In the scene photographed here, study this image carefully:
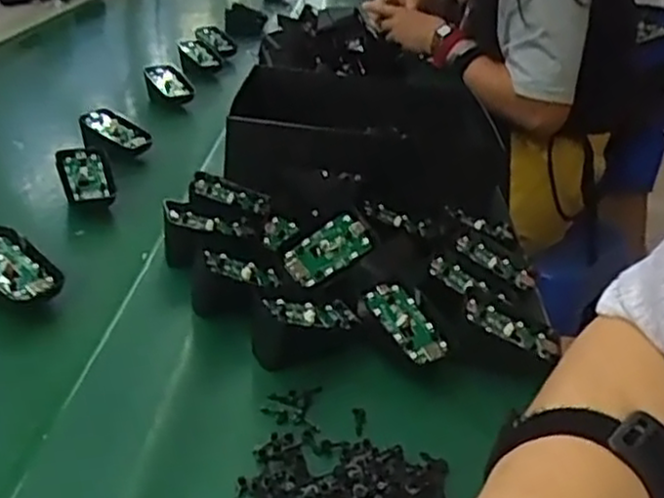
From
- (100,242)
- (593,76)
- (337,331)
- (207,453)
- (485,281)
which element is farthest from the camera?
(593,76)

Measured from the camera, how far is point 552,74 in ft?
3.149

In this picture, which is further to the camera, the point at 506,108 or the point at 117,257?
the point at 506,108

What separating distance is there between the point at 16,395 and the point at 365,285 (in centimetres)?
22.3

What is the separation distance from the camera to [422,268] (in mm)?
514

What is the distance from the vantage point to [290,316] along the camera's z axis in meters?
0.454

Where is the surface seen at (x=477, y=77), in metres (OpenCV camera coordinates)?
(0.206, -0.241, 1.044)

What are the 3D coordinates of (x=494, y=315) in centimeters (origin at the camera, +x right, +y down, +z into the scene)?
(10.5, 4.3, 48.0)

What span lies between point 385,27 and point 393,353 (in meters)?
0.771

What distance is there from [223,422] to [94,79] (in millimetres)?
843

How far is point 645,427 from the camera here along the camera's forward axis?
11.67 inches

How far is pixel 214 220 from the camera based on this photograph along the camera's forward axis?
1.810ft

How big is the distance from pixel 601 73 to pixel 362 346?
2.570 ft

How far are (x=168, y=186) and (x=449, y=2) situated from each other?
665 millimetres

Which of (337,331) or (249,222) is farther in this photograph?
(249,222)

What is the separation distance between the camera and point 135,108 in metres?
1.050

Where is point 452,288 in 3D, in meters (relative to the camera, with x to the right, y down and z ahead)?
(0.082, 0.027, 0.501)

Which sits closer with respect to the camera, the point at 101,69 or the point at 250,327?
the point at 250,327

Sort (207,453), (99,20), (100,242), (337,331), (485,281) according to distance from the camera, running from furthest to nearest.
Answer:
(99,20)
(100,242)
(485,281)
(337,331)
(207,453)

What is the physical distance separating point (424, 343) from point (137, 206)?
30.9cm

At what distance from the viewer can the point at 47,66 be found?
3.476 ft

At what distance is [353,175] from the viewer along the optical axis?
1.997 ft

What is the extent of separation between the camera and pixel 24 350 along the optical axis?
1.560 ft
